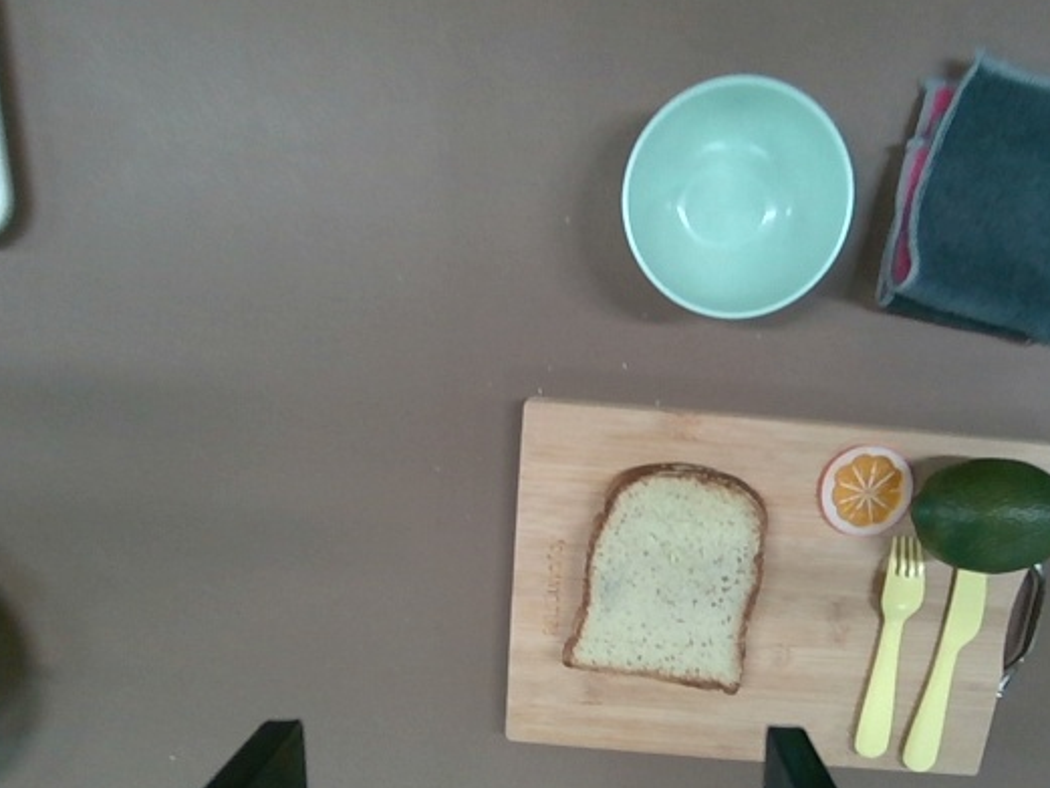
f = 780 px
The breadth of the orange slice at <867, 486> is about 5.7 cm.
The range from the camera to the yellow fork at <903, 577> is 48.7 cm.
